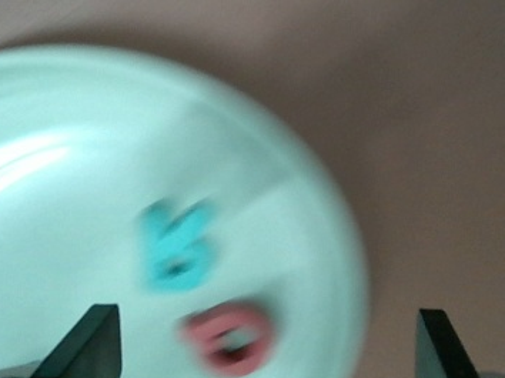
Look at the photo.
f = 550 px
Q1. need to line the fingers up with the mint green plate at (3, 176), which way, left or right?
A1. left

Q2. Given the gripper's current pointing direction, how far ahead of the fingertips is the mint green plate in cm? Digits only.
A2. 4.0

Q3. Which direction along the image's vertical axis must the gripper shift to point at the mint green plate?
A3. up

